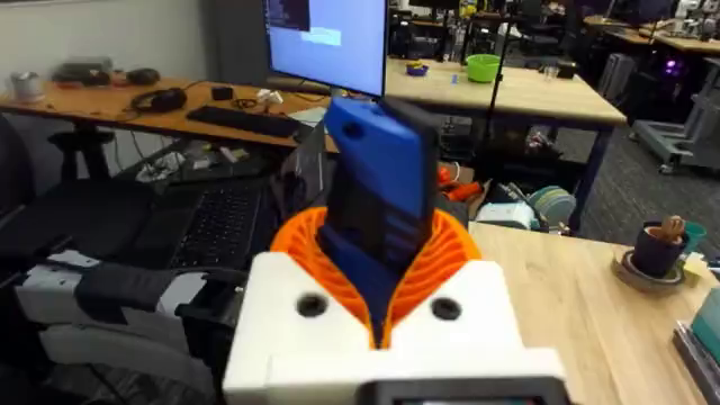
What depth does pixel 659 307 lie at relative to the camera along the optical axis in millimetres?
742

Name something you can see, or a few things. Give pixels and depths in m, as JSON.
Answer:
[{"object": "lit monitor", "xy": [326, 41], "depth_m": 1.681}, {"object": "keyboard", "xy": [231, 116], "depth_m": 1.820}]

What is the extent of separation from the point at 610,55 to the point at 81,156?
19.980ft

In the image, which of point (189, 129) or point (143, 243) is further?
point (189, 129)

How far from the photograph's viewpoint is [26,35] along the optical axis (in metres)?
2.048

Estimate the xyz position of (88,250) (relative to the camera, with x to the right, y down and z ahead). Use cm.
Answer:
(-101.2, 19.9, 150.3)

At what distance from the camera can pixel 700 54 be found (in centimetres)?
435.3

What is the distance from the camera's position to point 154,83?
217.2 cm

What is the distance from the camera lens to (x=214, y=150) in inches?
140.29

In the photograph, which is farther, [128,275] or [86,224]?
[86,224]

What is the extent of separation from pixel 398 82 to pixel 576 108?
1.038 metres

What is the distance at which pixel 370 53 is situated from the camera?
155.0 cm

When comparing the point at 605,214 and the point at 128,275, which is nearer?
the point at 128,275

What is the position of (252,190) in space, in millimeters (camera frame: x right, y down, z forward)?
(-271, -13, 995)

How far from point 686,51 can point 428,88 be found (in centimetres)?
370.2

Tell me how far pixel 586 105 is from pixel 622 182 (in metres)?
1.447

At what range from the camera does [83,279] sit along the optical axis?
0.416m

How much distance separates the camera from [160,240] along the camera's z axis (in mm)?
825
